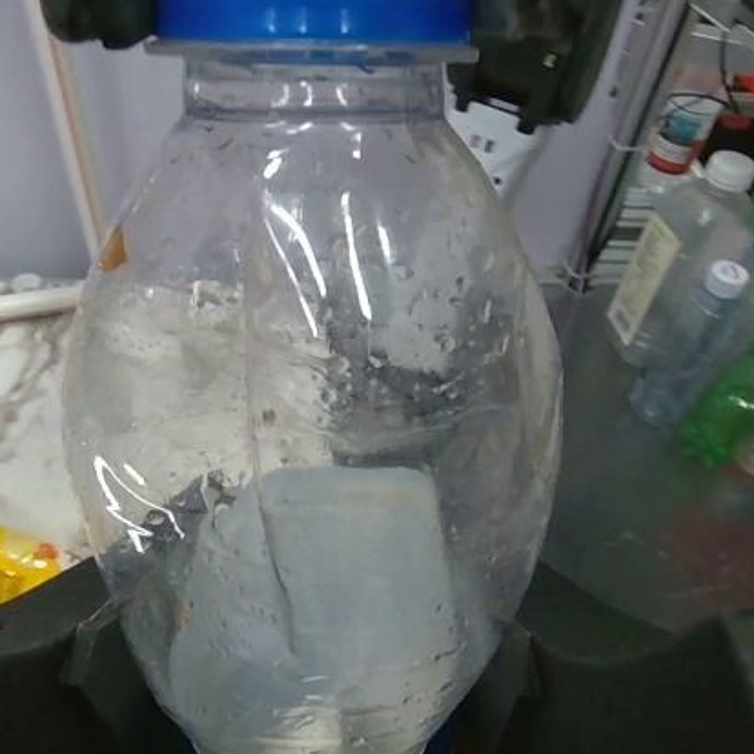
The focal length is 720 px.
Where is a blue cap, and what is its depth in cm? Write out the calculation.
Location: (213, 0)
Opposite edges: (159, 2), (470, 2)
Apparent size = 470 − 159 = 311 px
Physical size ≈ 2.7 cm
Distance = focal length × physical size / apparent size = 720 × 2.7 / 311 = 6.3 cm
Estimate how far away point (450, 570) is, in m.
0.07
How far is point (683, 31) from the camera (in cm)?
65.1
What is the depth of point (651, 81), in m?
0.69
